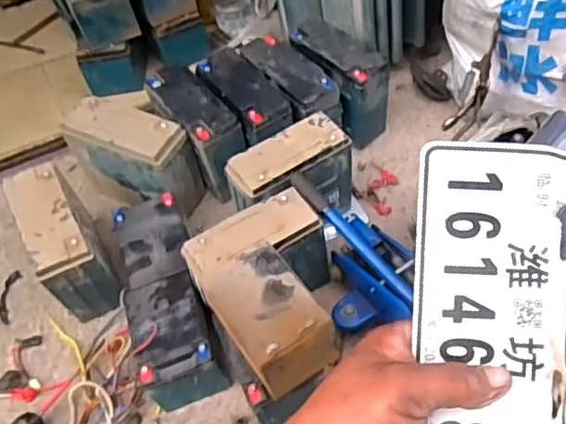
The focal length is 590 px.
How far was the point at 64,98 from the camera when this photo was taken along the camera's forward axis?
1329 mm

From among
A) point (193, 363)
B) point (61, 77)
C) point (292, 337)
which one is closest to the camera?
point (292, 337)

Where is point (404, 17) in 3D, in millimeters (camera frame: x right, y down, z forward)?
(241, -378, 1143)

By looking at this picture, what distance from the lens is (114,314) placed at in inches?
37.58

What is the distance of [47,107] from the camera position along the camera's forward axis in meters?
1.322

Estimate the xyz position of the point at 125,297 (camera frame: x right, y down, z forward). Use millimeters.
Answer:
(-213, 121, 850)

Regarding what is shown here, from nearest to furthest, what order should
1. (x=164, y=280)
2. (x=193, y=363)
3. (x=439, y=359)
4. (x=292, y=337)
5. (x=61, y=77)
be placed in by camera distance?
1. (x=439, y=359)
2. (x=292, y=337)
3. (x=193, y=363)
4. (x=164, y=280)
5. (x=61, y=77)

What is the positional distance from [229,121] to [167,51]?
1.334ft

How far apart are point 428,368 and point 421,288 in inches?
1.92

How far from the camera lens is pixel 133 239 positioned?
91.3cm

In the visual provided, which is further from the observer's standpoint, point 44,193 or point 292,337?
point 44,193

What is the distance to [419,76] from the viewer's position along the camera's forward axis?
115.1cm

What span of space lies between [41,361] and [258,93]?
52.5 centimetres

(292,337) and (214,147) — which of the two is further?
(214,147)

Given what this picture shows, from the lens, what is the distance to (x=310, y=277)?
2.788 ft

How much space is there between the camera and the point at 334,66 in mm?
996

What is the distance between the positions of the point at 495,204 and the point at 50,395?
766mm

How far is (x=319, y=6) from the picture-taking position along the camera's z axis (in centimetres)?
118.1

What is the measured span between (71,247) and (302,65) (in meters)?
0.460

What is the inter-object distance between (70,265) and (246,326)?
0.992 feet

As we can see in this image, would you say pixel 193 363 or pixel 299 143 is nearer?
pixel 193 363

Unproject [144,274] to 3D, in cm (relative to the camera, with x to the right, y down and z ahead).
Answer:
(-19.2, 9.2, 87.4)

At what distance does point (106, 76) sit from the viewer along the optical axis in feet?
4.073
